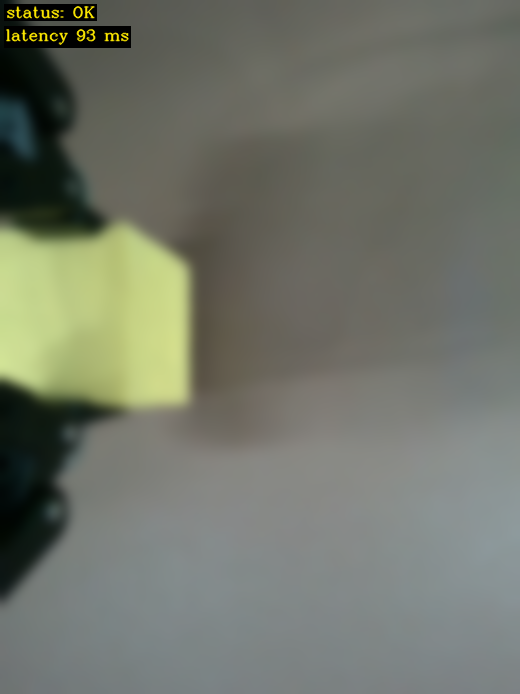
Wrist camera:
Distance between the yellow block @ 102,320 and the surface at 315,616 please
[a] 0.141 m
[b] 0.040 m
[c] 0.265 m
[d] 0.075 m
[a]
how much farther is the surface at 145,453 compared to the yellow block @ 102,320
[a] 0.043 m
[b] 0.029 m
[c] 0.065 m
[c]
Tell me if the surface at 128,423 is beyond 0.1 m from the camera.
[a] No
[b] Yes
[b]
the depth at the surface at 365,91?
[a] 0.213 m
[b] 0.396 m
[a]
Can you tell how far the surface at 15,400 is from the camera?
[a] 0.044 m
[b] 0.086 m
[b]
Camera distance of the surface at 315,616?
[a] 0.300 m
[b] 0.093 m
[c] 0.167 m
[c]
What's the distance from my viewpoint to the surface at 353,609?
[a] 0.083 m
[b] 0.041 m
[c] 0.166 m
[c]
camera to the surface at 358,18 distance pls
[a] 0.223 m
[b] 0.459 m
[a]
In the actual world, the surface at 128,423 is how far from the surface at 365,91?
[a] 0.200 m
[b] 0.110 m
[a]
